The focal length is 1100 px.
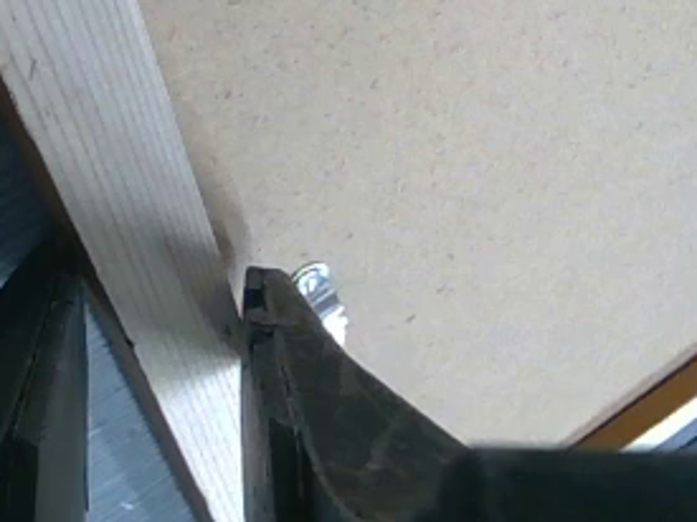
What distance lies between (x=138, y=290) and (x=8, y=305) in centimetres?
2.4

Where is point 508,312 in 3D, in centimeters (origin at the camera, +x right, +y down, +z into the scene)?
(2.9, 0.9, 21.4)

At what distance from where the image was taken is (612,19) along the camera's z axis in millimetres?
172

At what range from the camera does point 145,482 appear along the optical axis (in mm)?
201

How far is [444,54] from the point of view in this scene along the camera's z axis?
0.15 m

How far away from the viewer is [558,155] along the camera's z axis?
0.19 m

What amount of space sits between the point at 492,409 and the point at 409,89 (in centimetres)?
10.3

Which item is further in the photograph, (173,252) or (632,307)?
(632,307)

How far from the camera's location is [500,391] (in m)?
0.24

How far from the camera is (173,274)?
0.14 metres

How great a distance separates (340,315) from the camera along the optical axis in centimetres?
17.9

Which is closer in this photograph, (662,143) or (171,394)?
(171,394)

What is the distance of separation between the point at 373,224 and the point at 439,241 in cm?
1.8

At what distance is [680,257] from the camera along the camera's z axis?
0.804 ft

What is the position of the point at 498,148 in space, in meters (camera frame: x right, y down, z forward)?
(0.023, -0.018, 0.176)

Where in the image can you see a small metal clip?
(313, 287)
